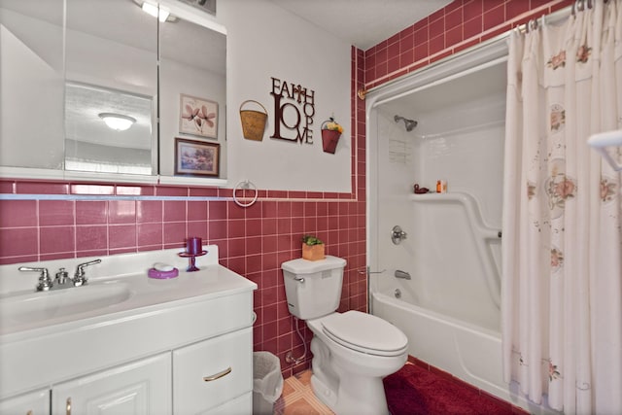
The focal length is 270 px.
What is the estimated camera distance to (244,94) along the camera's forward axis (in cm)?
157

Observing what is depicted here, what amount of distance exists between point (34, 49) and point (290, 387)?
2017 millimetres

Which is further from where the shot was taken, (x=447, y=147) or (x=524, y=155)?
(x=447, y=147)

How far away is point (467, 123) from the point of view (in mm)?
2301

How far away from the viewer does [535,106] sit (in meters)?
1.29

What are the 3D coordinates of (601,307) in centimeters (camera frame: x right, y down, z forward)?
(117, 40, 110)

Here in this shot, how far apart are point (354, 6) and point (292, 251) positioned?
5.26 feet

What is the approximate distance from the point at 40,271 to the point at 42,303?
13 cm

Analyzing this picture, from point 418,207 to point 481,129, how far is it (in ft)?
2.68

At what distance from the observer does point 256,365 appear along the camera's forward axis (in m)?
1.47

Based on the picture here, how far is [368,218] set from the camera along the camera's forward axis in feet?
7.21

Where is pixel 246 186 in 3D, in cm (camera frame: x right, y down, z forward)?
(-37, -12, 155)

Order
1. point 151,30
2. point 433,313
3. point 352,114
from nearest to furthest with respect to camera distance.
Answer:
1. point 151,30
2. point 433,313
3. point 352,114

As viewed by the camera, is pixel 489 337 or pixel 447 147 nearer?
pixel 489 337

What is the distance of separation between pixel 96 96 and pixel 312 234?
132 cm

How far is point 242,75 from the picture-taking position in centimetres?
156

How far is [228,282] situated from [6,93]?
1.03 metres

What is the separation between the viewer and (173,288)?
103 centimetres

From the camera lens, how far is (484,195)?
2232 millimetres

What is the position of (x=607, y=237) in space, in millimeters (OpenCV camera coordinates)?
(1161, 118, 1062)

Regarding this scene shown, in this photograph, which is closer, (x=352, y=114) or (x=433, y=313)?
(x=433, y=313)

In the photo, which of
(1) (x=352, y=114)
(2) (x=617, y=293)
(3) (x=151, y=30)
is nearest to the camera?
(2) (x=617, y=293)

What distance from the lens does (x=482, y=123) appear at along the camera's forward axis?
2.22 metres
